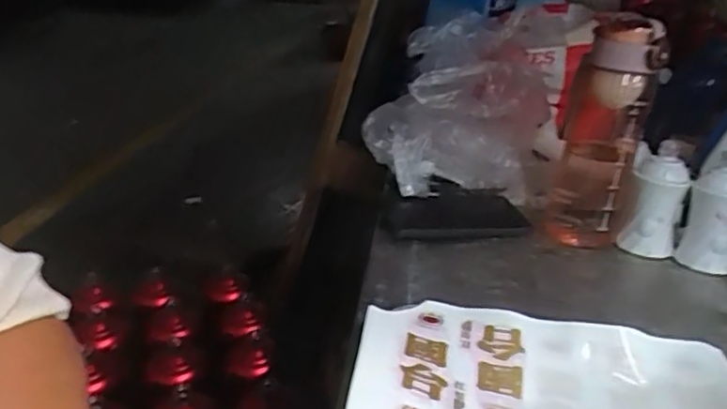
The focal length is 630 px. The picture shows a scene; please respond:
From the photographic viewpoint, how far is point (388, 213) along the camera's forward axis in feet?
2.38

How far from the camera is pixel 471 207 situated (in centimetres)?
75.3

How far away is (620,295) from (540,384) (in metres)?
0.22

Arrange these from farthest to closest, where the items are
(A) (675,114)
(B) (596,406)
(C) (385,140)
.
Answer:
(A) (675,114) → (C) (385,140) → (B) (596,406)

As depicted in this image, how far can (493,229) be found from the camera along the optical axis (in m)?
0.71

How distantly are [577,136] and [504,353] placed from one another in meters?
0.40

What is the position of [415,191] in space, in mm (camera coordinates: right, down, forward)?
(60, -15, 731)

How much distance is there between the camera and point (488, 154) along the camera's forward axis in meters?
0.83

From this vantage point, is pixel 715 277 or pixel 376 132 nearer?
pixel 715 277

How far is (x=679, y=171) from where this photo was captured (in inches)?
26.35

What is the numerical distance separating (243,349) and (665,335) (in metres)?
0.56

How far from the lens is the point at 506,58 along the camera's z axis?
0.82m

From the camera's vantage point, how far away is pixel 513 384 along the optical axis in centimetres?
44.7

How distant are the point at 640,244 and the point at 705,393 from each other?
10.40 inches

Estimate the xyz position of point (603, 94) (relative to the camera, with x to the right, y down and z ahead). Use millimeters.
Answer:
(259, -119, 684)

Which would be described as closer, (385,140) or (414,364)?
(414,364)

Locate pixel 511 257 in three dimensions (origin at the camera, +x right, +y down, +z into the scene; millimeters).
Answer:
(162, 58, 694)

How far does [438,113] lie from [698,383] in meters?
0.46

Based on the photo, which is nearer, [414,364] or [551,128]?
[414,364]

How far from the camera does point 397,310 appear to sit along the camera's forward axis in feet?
1.63

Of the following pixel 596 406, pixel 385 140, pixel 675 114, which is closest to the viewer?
pixel 596 406

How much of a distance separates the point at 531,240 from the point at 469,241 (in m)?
0.08

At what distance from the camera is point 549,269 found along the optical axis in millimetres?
673
